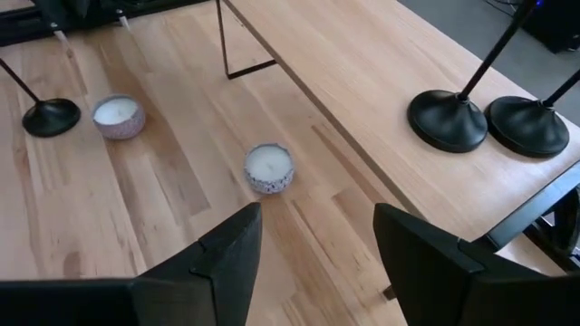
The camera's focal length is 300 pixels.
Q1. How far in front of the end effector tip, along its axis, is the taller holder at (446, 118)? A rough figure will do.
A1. approximately 15 centimetres

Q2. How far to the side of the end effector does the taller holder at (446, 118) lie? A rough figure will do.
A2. right: 12 centimetres

